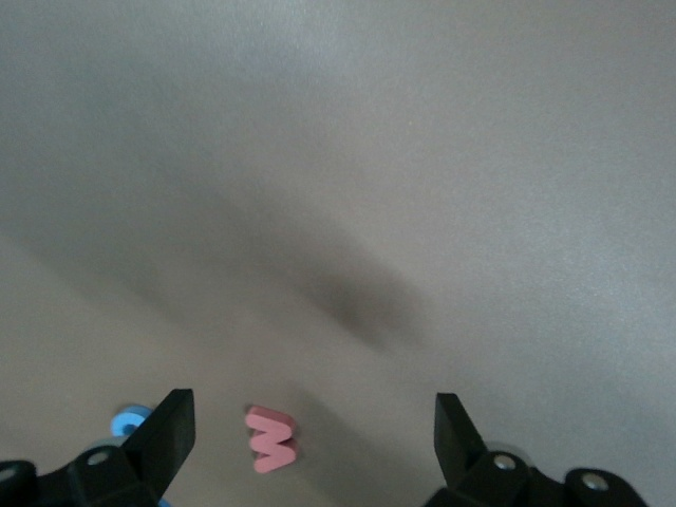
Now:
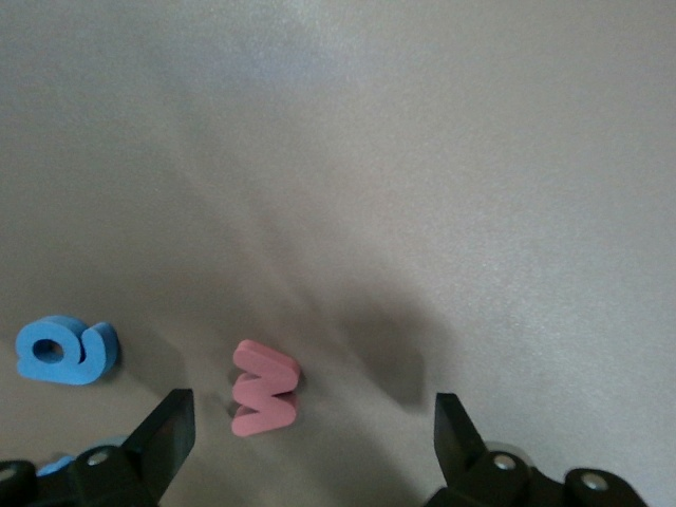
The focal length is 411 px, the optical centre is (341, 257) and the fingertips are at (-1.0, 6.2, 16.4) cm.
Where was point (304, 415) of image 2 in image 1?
[303, 453]
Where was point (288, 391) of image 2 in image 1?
[287, 439]
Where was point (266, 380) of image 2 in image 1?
[271, 434]
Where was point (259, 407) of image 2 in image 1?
[268, 452]
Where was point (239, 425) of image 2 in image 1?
[258, 466]
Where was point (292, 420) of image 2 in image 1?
[293, 459]
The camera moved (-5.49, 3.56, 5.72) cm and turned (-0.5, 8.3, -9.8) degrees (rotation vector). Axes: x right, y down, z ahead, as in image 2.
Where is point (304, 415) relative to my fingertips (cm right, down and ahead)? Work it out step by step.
In image 1: (303, 453)
Lens distortion: small
With the camera's turn undone = (303, 453) rotated by (0.5, -8.3, 9.8) degrees = (208, 440)
Parallax in x = 208 - 304 = -96 px
Pixels from centre = 208 - 341 = -133 px
Depth = (focal length × move right - pixels from centre × move ahead) / parallax = (411 × (-5.49) - (-133) × 5.72) / (-96) = (-2256.39 - (-760.76)) / (-96) = -1495.63 / (-96) = 15.6 cm
Right of the camera = (x - centre x) × depth / focal length = (304 - 341) × 15.6 / 411 = -1.4 cm
Down from the camera = (y - centre y) × depth / focal length = (415 - 257) × 15.6 / 411 = 6.0 cm
From the fingertips = (right, down, depth) - fingertips = (-1.4, 6.0, 15.6) - (-1.0, 6.2, 16.4) = (-0.4, -0.2, -0.8) cm
Would closing now pinch that exact spot? yes
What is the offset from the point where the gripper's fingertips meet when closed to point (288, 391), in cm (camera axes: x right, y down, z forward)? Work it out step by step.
In image 1: (287, 439)
Lens distortion: small
With the camera's turn undone = (287, 439) rotated by (0.5, -8.3, 9.8) degrees = (194, 424)
Parallax in x = 194 - 288 = -94 px
Pixels from centre = 194 - 341 = -147 px
Depth = (focal length × move right - pixels from centre × move ahead) / parallax = (411 × (-5.49) - (-147) × 5.72) / (-94) = (-2256.39 - (-840.84)) / (-94) = -1415.55 / (-94) = 15.1 cm
Right of the camera = (x - centre x) × depth / focal length = (288 - 341) × 15.1 / 411 = -1.9 cm
Down from the camera = (y - centre y) × depth / focal length = (391 - 257) × 15.1 / 411 = 4.9 cm
From the fingertips = (right, down, depth) - fingertips = (-1.9, 4.9, 15.1) - (-1.0, 6.2, 16.4) = (-0.9, -1.3, -1.3) cm
Would closing now pinch that exact spot? maybe
